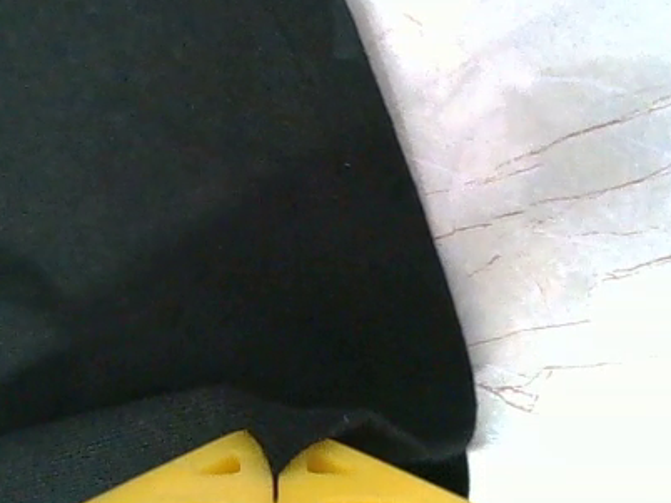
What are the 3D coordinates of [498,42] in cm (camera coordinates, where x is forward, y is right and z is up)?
(12.5, 3.0, 3.9)

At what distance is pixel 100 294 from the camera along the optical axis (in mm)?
155

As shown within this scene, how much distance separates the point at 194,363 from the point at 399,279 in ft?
0.171

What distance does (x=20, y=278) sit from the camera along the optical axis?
16.0 cm

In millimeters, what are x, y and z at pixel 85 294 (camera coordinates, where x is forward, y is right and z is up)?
(156, -61, -11)

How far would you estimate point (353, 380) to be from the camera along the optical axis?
14.2cm

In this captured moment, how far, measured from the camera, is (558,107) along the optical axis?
4.87 inches

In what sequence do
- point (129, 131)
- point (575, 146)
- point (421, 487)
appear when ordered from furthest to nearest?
point (129, 131) > point (575, 146) > point (421, 487)

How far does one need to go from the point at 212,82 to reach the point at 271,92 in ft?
0.045

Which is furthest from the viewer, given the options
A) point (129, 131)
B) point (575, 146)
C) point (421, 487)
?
point (129, 131)

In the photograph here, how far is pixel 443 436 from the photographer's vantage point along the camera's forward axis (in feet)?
0.454

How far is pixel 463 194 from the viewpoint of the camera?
0.132m

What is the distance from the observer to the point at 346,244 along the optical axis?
138 mm

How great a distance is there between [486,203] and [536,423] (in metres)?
0.045

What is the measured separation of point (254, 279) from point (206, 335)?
0.018 metres

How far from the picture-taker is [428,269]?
0.443 feet

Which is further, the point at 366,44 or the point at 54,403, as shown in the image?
the point at 54,403

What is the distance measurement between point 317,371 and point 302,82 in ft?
0.203

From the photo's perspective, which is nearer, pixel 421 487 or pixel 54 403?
pixel 421 487

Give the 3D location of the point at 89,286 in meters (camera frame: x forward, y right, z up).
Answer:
(0.155, -0.060, -0.009)

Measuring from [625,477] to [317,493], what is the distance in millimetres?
84

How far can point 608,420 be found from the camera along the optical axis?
13.2 centimetres
